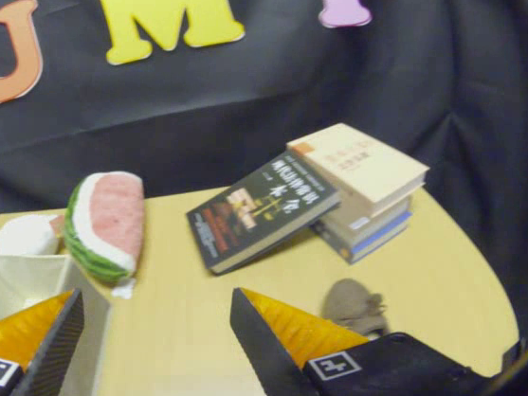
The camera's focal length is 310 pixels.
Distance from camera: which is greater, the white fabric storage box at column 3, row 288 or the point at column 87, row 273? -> The point at column 87, row 273.
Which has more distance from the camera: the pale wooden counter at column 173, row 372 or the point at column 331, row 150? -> The point at column 331, row 150.
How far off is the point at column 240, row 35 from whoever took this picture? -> ~649 mm.
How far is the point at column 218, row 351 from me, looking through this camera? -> ~402 mm.
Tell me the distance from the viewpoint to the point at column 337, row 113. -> ~839 mm.
